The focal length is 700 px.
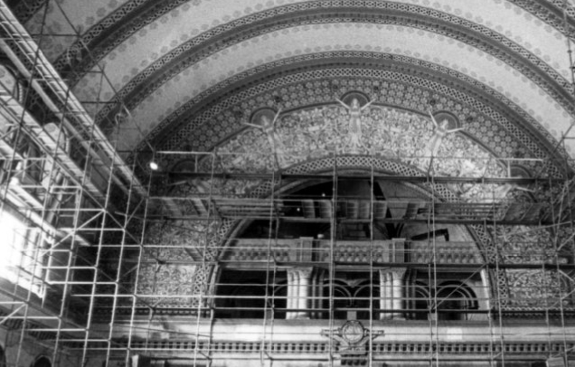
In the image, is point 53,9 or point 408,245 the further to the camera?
point 408,245

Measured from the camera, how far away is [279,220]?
50.2 feet

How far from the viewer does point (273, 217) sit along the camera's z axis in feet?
48.3

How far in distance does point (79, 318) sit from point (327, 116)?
272 inches

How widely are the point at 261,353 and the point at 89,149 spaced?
501 centimetres

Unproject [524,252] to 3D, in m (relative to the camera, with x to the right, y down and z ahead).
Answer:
(5.22, 1.53, 14.95)

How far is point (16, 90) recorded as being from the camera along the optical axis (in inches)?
494

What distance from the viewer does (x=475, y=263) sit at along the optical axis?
15134mm

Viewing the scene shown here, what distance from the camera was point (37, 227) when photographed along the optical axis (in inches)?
548

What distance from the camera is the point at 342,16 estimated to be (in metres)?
14.7

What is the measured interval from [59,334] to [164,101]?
16.9 feet

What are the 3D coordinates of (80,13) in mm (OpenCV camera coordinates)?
(-3562, -2978, 12731)

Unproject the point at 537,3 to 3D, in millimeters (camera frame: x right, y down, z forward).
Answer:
(4613, -3342, 12388)

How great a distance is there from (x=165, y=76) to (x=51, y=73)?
332 centimetres

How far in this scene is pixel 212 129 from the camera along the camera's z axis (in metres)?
16.2

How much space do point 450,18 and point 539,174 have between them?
13.3 feet

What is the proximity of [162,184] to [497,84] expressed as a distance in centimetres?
781

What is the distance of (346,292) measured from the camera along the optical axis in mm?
16206

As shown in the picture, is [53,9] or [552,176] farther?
[552,176]

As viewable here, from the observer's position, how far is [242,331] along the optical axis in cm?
1497

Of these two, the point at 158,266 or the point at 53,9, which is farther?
the point at 158,266
